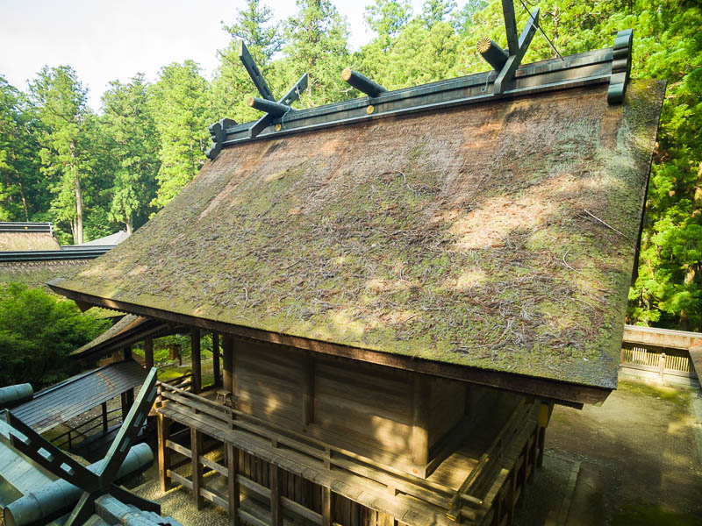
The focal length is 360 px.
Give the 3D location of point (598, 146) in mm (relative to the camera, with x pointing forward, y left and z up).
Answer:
(4148, -2839, 1332)

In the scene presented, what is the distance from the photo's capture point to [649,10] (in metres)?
10.5

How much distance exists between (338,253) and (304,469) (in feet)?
9.42

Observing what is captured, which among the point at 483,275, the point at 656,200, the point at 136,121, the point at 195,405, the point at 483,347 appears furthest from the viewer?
the point at 136,121

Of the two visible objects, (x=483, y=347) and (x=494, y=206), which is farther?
(x=494, y=206)

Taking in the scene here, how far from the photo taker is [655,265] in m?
12.3

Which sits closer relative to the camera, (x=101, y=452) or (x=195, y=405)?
(x=195, y=405)

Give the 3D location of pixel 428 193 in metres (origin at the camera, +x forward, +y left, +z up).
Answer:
(4.75, -1.02, 0.92)

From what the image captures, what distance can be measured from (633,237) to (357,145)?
172 inches

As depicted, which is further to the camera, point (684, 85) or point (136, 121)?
point (136, 121)

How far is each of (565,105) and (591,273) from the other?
9.87 ft

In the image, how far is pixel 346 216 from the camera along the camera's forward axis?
16.6 ft

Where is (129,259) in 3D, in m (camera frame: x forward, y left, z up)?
(6.61, 4.04, 0.06)

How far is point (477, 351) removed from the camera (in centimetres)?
278

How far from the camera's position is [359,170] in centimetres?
582

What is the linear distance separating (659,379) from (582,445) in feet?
21.3

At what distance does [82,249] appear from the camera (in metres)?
16.7

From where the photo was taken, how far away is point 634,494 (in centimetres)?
704

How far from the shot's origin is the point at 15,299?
9.25m

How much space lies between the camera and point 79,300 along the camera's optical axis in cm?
613

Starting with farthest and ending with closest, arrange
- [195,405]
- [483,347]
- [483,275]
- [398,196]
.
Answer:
[195,405] > [398,196] > [483,275] > [483,347]

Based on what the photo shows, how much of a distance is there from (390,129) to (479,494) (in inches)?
215

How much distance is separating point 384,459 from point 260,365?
252cm
